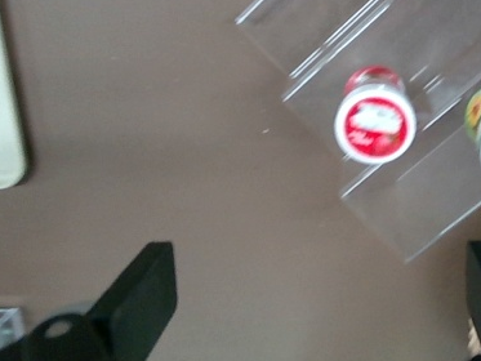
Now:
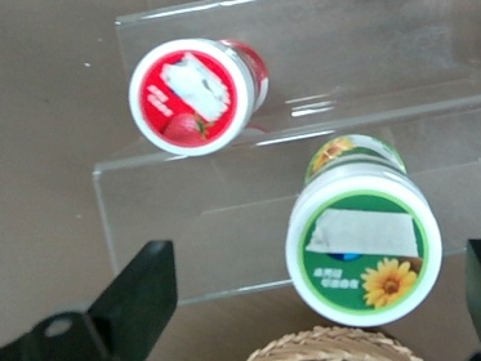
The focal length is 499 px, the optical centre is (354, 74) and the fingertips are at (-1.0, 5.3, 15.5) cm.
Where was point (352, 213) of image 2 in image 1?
out of view
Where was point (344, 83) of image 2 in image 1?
[449, 52]
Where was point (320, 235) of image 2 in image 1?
out of view
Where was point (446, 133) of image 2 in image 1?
out of view
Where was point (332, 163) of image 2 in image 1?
out of view
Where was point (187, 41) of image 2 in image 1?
[354, 96]
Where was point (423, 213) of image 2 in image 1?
out of view
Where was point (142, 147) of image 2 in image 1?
[363, 168]
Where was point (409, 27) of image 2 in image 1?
out of view
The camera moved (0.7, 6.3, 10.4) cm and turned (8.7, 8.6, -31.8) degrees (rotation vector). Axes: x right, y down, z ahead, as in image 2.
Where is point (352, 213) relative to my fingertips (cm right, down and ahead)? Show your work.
Same point in image 1: out of view, so can't triangulate
Depth by eye ≈ 16.8 cm
Right of the camera = (x − centre x) × depth ÷ focal length = (352 − 354) × 16.8 ÷ 499 = -0.1 cm
Down from the camera = (y − centre y) × depth ÷ focal length = (213 − 74) × 16.8 ÷ 499 = 4.7 cm
Offset = (right, down, depth) − fingertips = (-0.1, 4.7, 16.8) − (-1.0, 5.3, 15.5) = (0.9, -0.6, 1.3) cm
Would the fingertips close on that exact spot? maybe
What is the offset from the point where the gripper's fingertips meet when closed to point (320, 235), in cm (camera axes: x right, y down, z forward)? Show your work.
Same point in image 1: out of view, so can't triangulate
Depth by eye ≈ 16.8 cm
Right of the camera = (x − centre x) × depth ÷ focal length = (320 − 354) × 16.8 ÷ 499 = -1.1 cm
Down from the camera = (y − centre y) × depth ÷ focal length = (235 − 74) × 16.8 ÷ 499 = 5.4 cm
Offset = (right, down, depth) − fingertips = (-1.1, 5.4, 16.8) − (-1.0, 5.3, 15.5) = (-0.1, 0.1, 1.3) cm
Would the fingertips close on that exact spot? maybe
